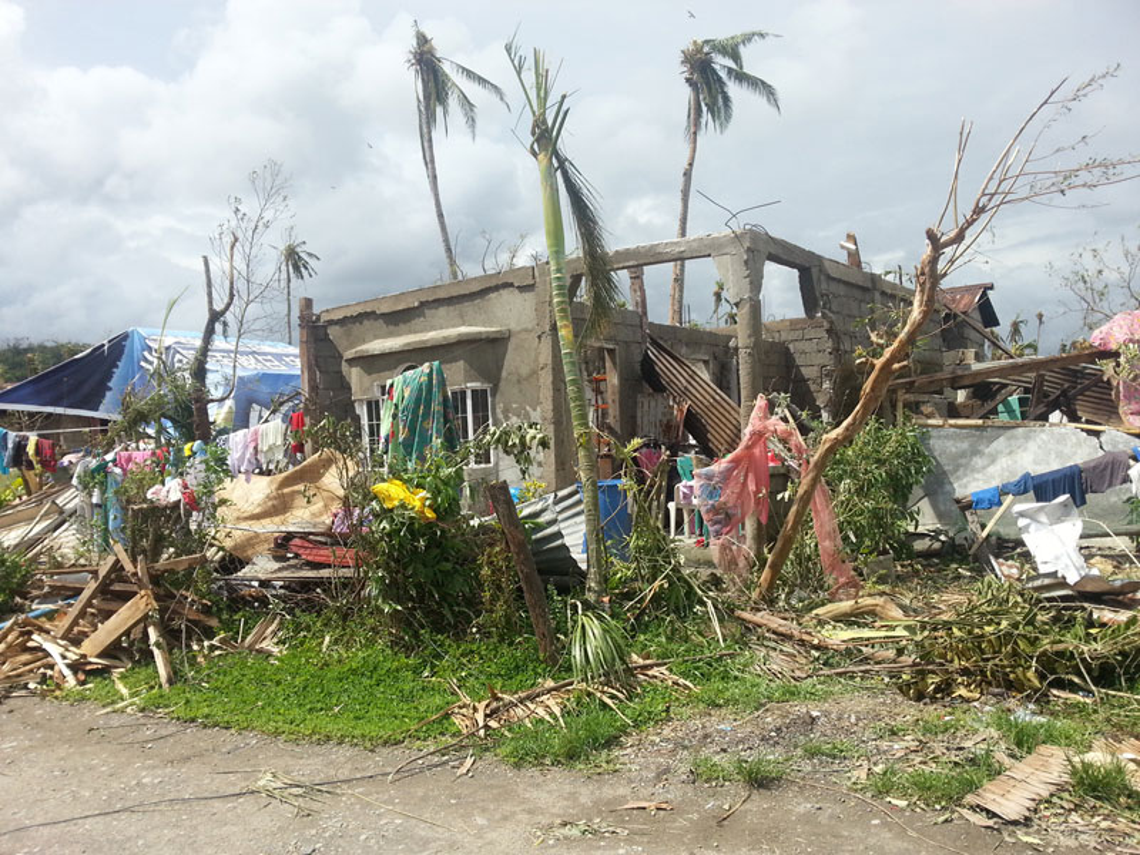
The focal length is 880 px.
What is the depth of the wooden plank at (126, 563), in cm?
777.3
